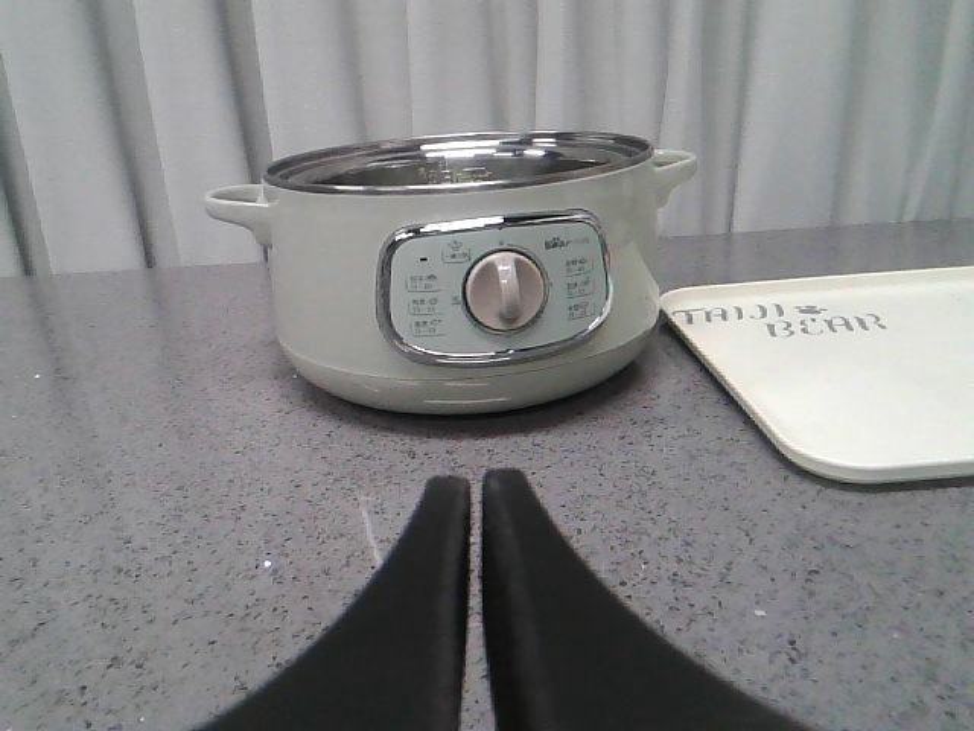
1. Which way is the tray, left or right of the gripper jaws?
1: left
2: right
2: right
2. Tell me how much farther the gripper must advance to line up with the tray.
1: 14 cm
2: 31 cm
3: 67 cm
2: 31 cm
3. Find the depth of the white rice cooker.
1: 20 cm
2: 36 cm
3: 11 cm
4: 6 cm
2: 36 cm
